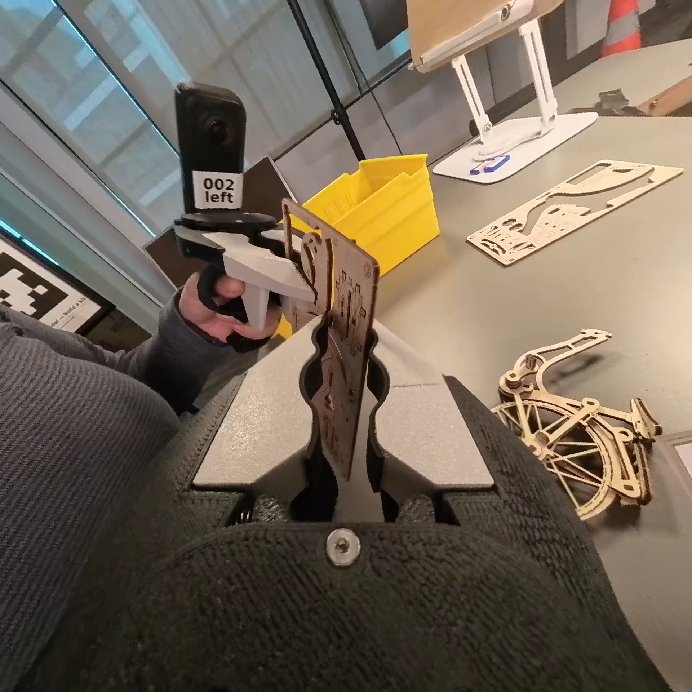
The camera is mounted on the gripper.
What's the range from the camera to the spot at pixel column 34, row 429? A rough figure will do.
0.2m or so.
Camera distance of the spot at pixel column 89, row 234? A rough figure will do.
About 2.5m from the camera.
Which one is deeper in the image, the spot at pixel column 26, row 21 or the spot at pixel column 38, row 416?
The spot at pixel column 26, row 21 is further away.
The spot at pixel column 304, row 266 closer than the spot at pixel column 140, row 120? Write 1 for yes and 0 for no.
1
